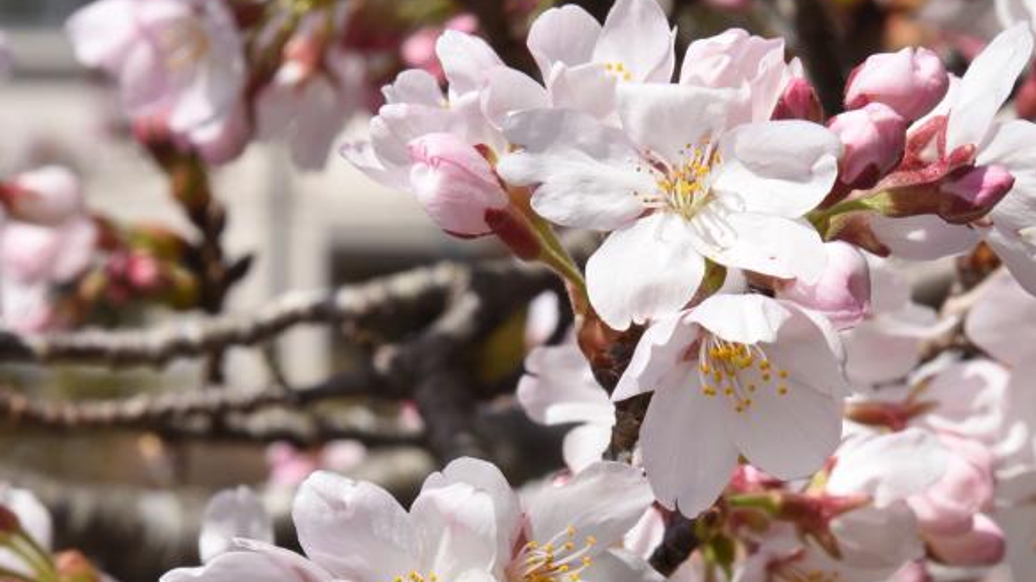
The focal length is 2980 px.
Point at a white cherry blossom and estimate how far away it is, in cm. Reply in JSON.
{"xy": [673, 190], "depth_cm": 31.2}
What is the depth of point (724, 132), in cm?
31.6
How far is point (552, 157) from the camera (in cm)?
31.5
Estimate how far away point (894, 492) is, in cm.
36.6
